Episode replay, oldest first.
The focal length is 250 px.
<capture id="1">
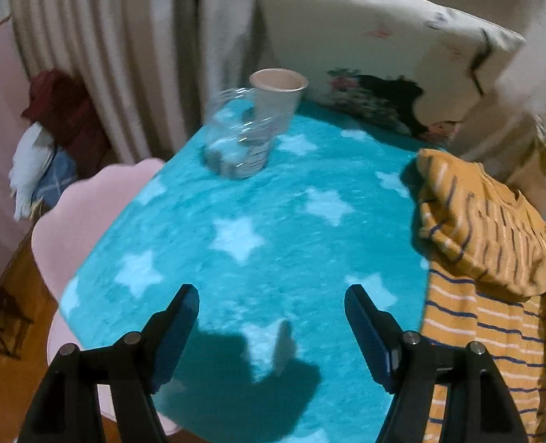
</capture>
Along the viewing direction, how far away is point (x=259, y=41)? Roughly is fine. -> 34 centimeters from the camera.
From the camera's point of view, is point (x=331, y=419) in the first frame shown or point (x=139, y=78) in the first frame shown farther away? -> Looks like point (x=139, y=78) in the first frame shown.
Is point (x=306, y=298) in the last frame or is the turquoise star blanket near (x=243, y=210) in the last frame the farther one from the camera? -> The more distant is the turquoise star blanket near (x=243, y=210) in the last frame.
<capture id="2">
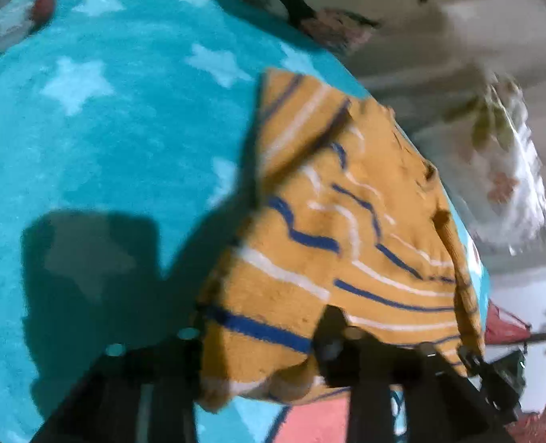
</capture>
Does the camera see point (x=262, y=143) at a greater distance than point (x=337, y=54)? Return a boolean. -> False
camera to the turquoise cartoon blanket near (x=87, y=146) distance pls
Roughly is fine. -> 11 centimeters or so.
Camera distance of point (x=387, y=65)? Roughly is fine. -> I'd say 29 centimeters.
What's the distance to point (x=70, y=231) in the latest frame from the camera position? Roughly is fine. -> It's about 10 centimeters away.
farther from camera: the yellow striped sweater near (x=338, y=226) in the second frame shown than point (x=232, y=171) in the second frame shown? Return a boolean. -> False
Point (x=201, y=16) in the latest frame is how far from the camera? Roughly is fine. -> It's 17 centimeters away.
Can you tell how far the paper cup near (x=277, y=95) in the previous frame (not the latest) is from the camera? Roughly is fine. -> The camera is 29 centimeters from the paper cup near (x=277, y=95) in the previous frame (not the latest).
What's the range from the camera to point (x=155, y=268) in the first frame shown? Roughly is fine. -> Approximately 23 centimeters.
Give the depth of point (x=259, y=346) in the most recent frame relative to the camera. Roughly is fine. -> 8 centimeters or so.
